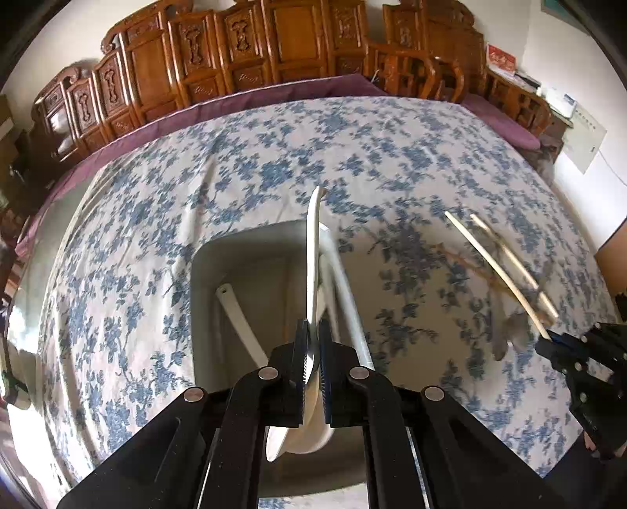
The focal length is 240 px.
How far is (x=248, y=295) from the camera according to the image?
229 mm

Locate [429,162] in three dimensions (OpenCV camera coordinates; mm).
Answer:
(192, -172, 337)

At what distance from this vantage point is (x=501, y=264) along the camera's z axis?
237 millimetres

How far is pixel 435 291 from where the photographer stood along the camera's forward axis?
0.23 metres

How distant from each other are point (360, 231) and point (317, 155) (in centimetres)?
16.0

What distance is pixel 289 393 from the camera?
75mm

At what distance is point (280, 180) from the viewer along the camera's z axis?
1.042ft

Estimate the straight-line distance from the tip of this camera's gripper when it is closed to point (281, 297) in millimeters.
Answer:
102

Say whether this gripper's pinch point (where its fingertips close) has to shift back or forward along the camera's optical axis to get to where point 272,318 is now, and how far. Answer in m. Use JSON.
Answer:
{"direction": "forward", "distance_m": 0.088}

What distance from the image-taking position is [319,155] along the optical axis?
0.34 m

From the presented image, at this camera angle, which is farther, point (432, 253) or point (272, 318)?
point (432, 253)

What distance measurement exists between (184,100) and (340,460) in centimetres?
133.8

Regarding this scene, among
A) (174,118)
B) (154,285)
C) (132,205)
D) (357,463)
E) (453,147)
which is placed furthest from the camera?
(174,118)

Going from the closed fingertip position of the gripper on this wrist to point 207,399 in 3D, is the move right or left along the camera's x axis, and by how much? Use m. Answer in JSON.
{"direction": "left", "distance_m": 0.035}

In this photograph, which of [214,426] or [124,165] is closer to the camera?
[214,426]

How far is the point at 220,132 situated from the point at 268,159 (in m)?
0.17

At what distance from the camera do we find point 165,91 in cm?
75.7

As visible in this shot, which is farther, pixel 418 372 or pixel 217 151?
pixel 217 151

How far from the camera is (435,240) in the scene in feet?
0.84

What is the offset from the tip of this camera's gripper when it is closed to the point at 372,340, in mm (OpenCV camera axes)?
(54, 31, 75)

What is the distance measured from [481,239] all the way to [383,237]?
0.457ft

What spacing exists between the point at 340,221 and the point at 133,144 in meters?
1.03

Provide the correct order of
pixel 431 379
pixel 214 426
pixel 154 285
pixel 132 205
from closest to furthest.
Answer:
pixel 214 426
pixel 431 379
pixel 154 285
pixel 132 205

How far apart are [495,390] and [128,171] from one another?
0.71 m

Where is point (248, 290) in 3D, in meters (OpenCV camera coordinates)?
(-0.064, 0.024, 0.231)

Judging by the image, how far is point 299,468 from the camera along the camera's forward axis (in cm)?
14.7

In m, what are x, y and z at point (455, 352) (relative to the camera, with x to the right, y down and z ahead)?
(0.137, 0.083, 0.192)
